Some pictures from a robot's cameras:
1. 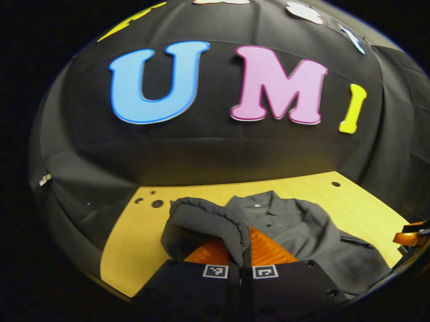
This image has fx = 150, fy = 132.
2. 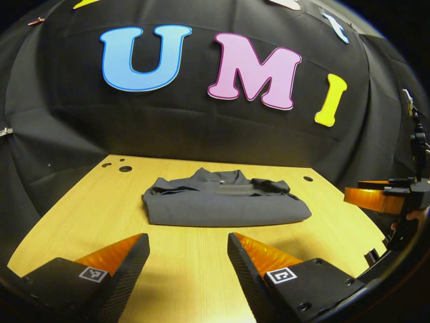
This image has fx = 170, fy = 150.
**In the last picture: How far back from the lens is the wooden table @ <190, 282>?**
236 millimetres.

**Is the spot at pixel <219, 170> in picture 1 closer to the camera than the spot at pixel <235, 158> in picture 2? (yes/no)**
Yes.

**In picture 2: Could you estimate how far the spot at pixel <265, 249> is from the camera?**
119 millimetres.

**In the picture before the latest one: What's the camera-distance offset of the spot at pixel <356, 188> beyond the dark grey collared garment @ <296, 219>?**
76 millimetres.

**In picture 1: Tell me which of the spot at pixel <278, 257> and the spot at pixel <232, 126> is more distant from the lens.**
The spot at pixel <232, 126>.

